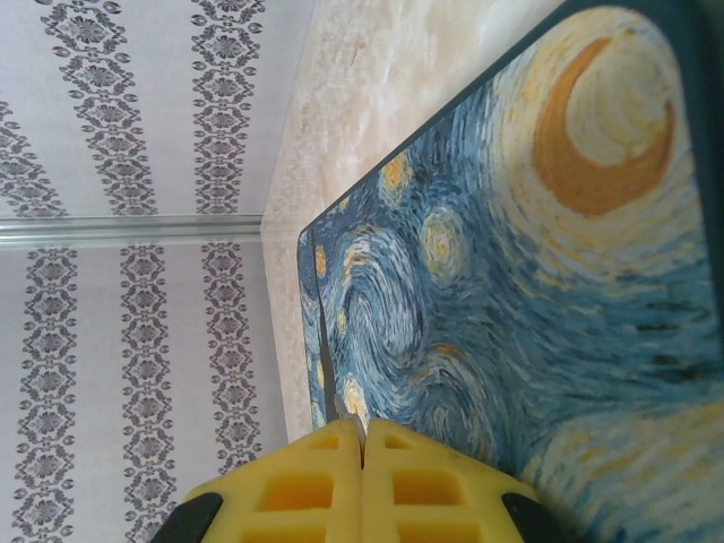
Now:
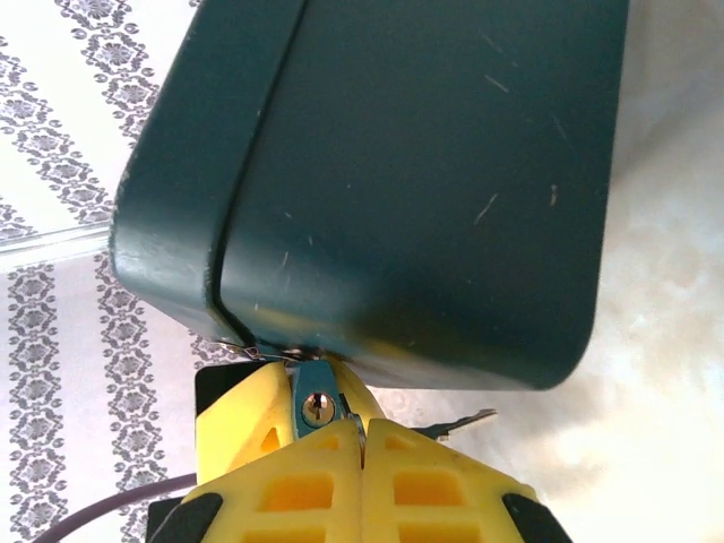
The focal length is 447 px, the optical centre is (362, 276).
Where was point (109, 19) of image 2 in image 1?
[99, 46]
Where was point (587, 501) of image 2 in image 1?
out of view
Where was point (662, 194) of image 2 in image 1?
out of view
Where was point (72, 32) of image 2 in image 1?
[54, 49]
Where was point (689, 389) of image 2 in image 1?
out of view
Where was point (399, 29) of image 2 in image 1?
out of view
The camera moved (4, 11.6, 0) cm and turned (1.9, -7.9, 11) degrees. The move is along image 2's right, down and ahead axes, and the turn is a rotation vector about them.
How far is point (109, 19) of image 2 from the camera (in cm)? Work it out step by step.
Match in image 1: (99, 46)
Lens distortion: small
With the camera's turn undone = (99, 46) rotated by (-1.9, 7.9, -11) degrees = (146, 124)
Parallax in y = 124 - 19 = 105 px
Pixels from centre = 124 - 276 = -152 px
Depth = (focal length * move down - pixels from centre * move ahead) / parallax = (447 * 11.6 - (-152) * 0) / 105 = (5185.2 - 0) / 105 = 5185.2 / 105 = 49.4 cm
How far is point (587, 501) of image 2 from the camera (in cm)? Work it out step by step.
Match in image 1: out of view, so can't triangulate
Estimated depth: about 18.6 cm
